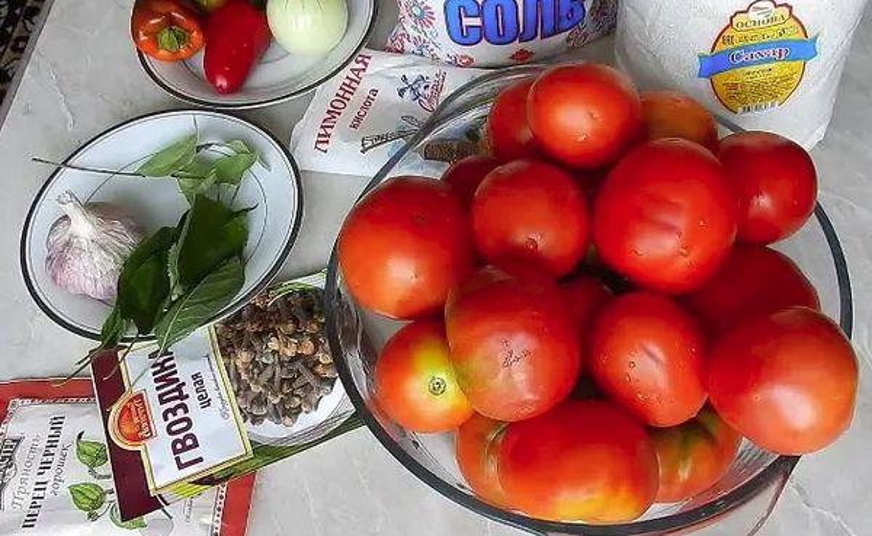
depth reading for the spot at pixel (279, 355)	32.6 inches.
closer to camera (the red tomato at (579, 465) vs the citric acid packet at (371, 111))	The red tomato.
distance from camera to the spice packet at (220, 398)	32.3 inches.
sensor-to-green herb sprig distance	33.2 inches.
